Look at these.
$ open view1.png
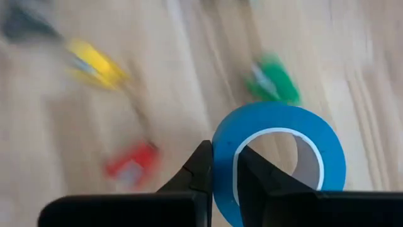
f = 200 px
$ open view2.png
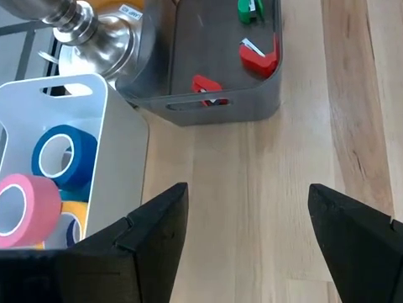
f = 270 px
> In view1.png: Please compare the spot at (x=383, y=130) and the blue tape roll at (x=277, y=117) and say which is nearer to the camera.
The blue tape roll at (x=277, y=117)
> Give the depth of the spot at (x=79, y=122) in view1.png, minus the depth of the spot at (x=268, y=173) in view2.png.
-7.0 centimeters
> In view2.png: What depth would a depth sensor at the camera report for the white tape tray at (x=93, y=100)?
29.4 centimeters
